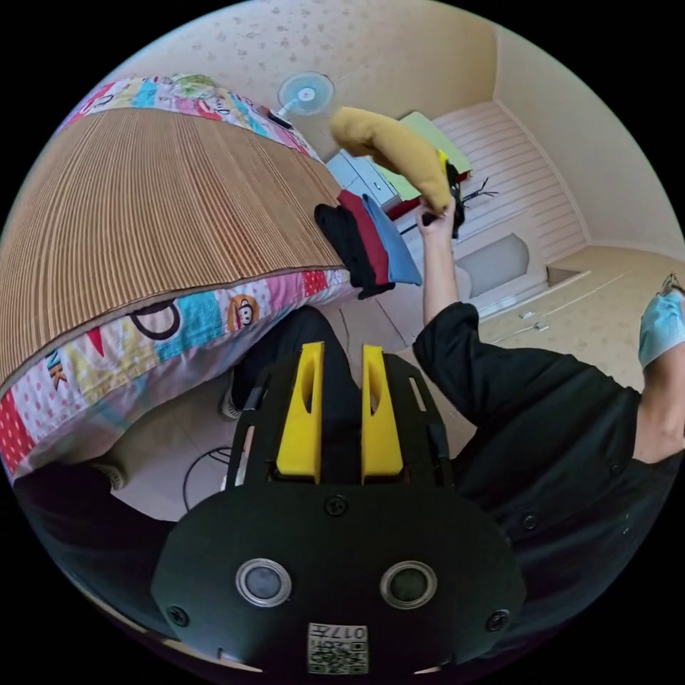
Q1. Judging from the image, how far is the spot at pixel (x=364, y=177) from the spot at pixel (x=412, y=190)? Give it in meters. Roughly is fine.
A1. Around 0.49 m

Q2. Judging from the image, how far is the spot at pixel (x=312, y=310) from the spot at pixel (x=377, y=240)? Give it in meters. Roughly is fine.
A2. Around 0.33 m

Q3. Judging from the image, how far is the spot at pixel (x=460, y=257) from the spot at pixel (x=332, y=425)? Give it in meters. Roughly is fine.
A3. Around 2.26 m

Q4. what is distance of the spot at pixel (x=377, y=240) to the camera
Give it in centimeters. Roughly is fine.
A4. Around 58 cm

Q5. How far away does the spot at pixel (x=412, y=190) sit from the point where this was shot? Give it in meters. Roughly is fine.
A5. Around 1.58 m

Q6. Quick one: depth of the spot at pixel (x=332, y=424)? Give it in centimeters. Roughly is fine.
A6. Around 36 cm

